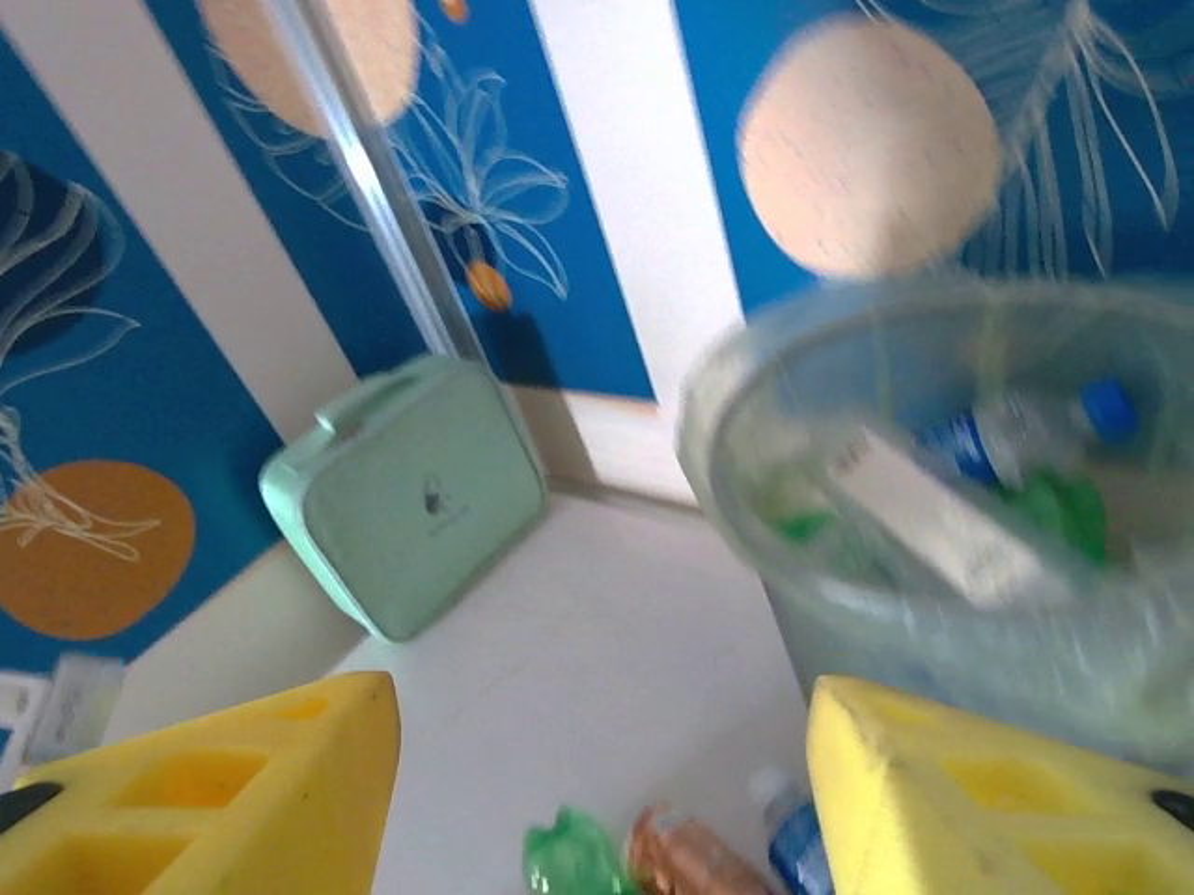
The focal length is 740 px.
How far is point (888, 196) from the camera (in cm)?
48.6
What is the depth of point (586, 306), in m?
0.734
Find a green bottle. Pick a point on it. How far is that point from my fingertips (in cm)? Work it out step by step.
Where the fingertips would meet: at (603, 709), depth ≈ 9.4 cm
Green bottle: at (569, 858), depth ≈ 44.7 cm
Forward = object depth - fingertip depth = 44.7 - 9.4 = 35.3 cm
Right of the fingertips ≈ -1.6 cm
Down from the fingertips ≈ 21.9 cm
Total distance = sqrt(forward^2 + right^2 + down^2) = sqrt(35.3^2 + (-1.6)^2 + 21.9^2) = 41.6 cm
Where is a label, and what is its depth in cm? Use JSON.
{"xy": [956, 439], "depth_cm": 44.1}
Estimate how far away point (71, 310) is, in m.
0.605
